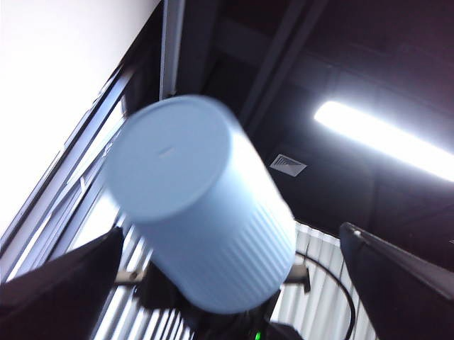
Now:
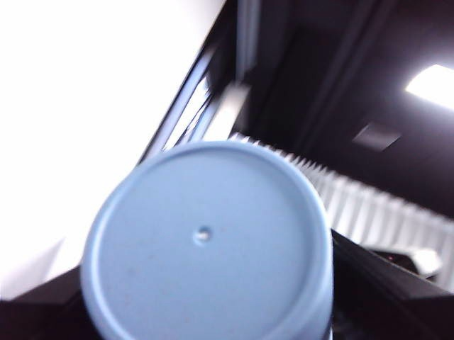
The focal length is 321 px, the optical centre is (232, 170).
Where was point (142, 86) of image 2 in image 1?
[46, 101]
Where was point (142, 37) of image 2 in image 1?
[47, 50]
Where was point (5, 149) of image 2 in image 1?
out of view
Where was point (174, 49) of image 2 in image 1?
[85, 65]
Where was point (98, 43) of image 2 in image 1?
out of view
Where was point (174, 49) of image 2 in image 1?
[84, 65]
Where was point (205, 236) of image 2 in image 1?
moved
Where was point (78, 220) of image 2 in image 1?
out of view
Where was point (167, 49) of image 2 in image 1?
[77, 65]
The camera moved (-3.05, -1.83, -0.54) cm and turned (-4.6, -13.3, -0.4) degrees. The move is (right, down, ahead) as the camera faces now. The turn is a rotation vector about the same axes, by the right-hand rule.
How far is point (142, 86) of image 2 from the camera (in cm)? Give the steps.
Match in image 1: (46, 101)
Lens distortion: small
With the camera's turn undone = (46, 101) rotated by (4.6, 13.3, 0.4) degrees = (133, 81)
Disparity in x = 133 - 142 = -9 px, too small to triangulate
Depth by eye ~ 121.2 cm
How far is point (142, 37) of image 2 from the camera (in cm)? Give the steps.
Match in image 1: (47, 50)
Lens distortion: small
With the camera's turn undone = (47, 50) rotated by (4.6, 13.3, 0.4) degrees = (133, 32)
Disparity in x = 133 - 142 = -9 px, too small to triangulate
Depth by eye ~ 109.7 cm
